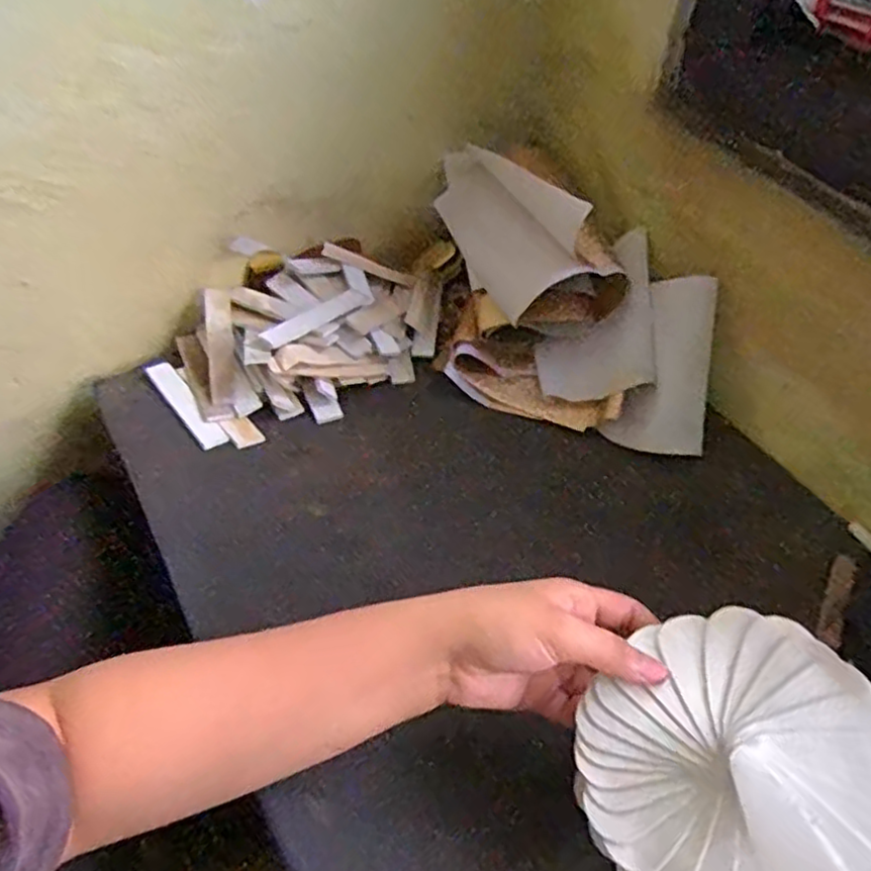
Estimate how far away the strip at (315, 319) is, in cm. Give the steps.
Edges: (264, 344), (363, 294)
Actual span ≈ 9.1 cm
Span in pixels = sqrt((363 - 264)^2 + (344 - 294)^2) = 111 px
Focal length ≈ 700 px
Distance from the camera = focal length * actual span / span in pixels = 700 * 9.1 / 111 = 57.4 cm
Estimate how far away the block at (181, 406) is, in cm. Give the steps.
Edges: (154, 364), (218, 447)
Actual span ≈ 8.3 cm
Span in pixels = sqrt((218 - 154)^2 + (447 - 364)^2) = 105 px
Distance from the camera = focal length * actual span / span in pixels = 700 * 8.3 / 105 = 55.3 cm
